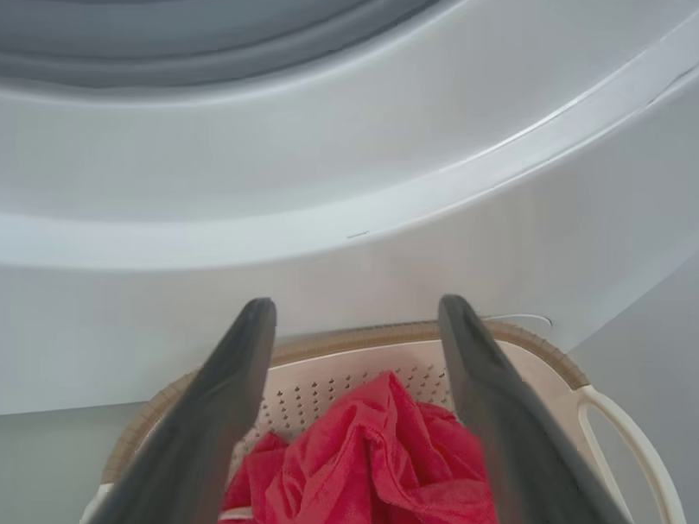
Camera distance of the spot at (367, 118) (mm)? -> About 183 mm
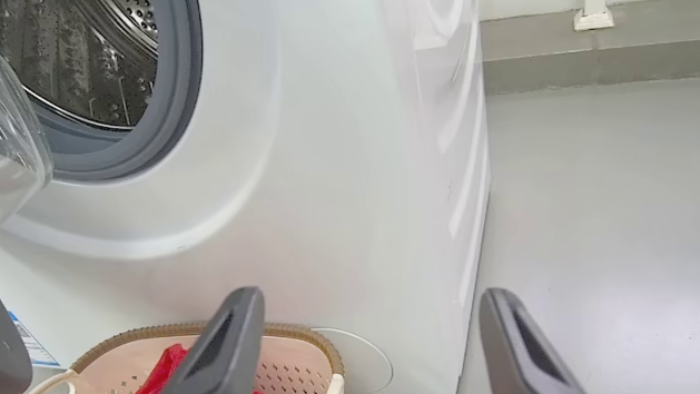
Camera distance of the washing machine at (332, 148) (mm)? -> About 411 mm
